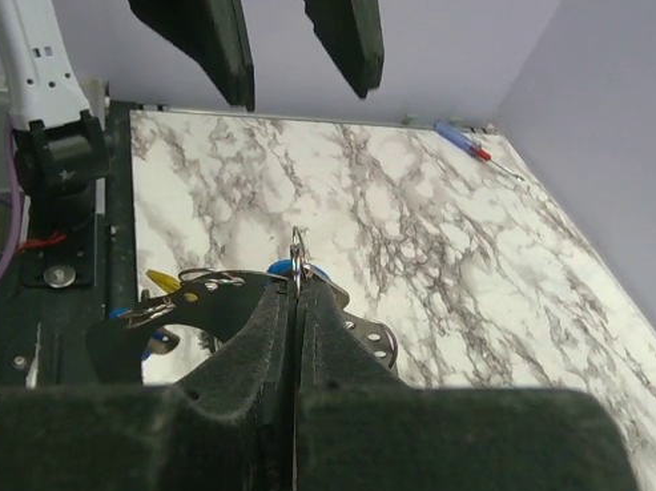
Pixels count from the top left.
- In three-dimensional space, how far apart are the point at (435, 168) and the point at (383, 180)? Tell me briefly.
- About 11.9 cm apart.
- Estimate the distance from the camera to the point at (435, 168). Answer in a sentence.
- The depth is 89.1 cm.
- At what distance from the camera does the point at (438, 80) appear? Answer in a sentence.
- It's roughly 96.5 cm from the lens.
- How far is the point at (409, 450) from me, looking through this camera? Tell me briefly.
- Maybe 3.1 cm.
- Depth reading at the point at (523, 69)? Answer in a sentence.
- It's 99.6 cm away.
- I want to know how far the point at (93, 56) is from the point at (523, 69). Answer in a sentence.
- They're about 76.7 cm apart.
- Distance of the point at (93, 56) from camera < 32 cm?
- No.
- Tell me the distance from the viewpoint to the point at (575, 327). Answer in a sentence.
- It's roughly 72.5 cm from the lens.
